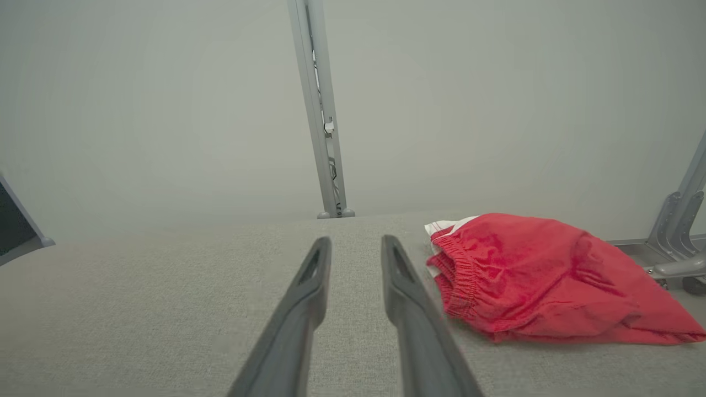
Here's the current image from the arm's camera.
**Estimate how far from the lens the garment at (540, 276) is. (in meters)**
Roughly 0.250 meters.

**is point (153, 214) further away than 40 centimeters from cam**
yes

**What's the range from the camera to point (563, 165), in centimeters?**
Its depth is about 72.4 centimeters.

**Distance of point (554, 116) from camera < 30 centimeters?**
no

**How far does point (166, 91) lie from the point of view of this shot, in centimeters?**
About 68.0 centimeters from the camera.

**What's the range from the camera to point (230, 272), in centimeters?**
38.9 centimeters from the camera.

